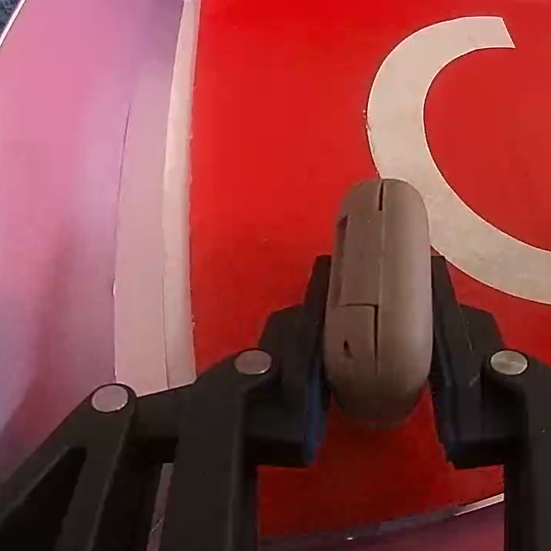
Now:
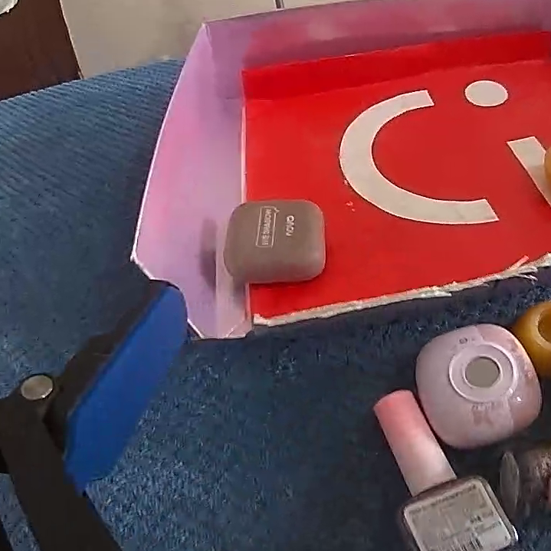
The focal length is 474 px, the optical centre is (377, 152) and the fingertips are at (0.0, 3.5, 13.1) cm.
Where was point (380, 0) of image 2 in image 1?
out of view
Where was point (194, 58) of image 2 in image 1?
out of view
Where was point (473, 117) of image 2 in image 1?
out of view
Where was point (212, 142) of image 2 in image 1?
[131, 61]
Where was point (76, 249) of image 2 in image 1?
out of view
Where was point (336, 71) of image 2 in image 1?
out of view
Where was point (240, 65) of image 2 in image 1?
out of view
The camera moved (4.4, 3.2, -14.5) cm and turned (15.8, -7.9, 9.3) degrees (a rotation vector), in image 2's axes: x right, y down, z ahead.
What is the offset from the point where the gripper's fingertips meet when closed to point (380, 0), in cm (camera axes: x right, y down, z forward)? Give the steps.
Match in image 1: out of view, so can't triangulate
Estimated depth ≈ 34.0 cm
Right of the camera ≈ 0.2 cm
Down from the camera ≈ -11.4 cm
Offset = (right, down, depth) − fingertips = (0.2, -11.4, 34.0) − (0.0, 3.5, 13.1) = (0.2, -14.9, 20.9) cm
Would the fingertips close on that exact spot? no
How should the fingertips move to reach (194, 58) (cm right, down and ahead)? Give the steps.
Match in image 1: out of view, so can't triangulate
Estimated depth ≈ 28.7 cm
Right of the camera ≈ -11.9 cm
Down from the camera ≈ -6.1 cm
Offset = (right, down, depth) − fingertips = (-11.9, -6.1, 28.7) − (0.0, 3.5, 13.1) = (-11.9, -9.6, 15.6) cm
Would the fingertips close on that exact spot? no
